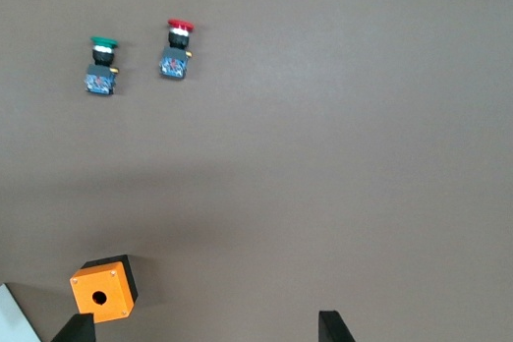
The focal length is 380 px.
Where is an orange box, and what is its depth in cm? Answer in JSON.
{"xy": [104, 287], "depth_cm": 56.5}
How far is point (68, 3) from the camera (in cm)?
55.3
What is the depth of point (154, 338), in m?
0.649
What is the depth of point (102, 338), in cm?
64.9
